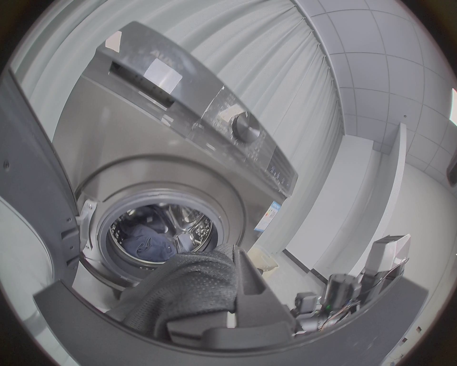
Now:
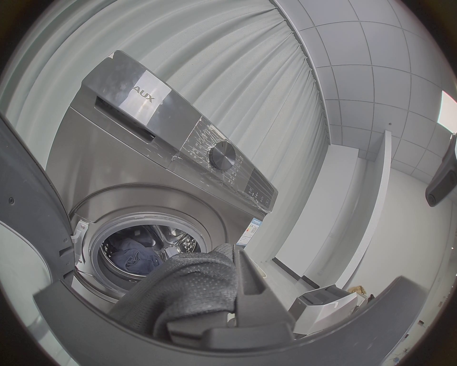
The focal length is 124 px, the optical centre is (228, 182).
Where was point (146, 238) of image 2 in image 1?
[159, 224]
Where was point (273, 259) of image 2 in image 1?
[284, 250]
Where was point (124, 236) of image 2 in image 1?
[136, 222]
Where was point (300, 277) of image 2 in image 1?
[310, 269]
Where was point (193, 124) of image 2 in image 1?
[215, 92]
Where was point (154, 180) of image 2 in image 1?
[172, 150]
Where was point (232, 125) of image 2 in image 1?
hidden
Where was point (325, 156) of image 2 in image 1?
[339, 146]
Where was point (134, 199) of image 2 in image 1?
[148, 173]
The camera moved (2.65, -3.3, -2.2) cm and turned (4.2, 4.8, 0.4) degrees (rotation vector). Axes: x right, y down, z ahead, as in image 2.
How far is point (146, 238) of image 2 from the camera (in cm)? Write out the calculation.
In image 1: (159, 224)
Lens distortion: too large to triangulate
Estimated depth: about 53.9 cm
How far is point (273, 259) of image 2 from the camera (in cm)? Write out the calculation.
In image 1: (284, 250)
Lens distortion: too large to triangulate
Estimated depth: about 209.5 cm
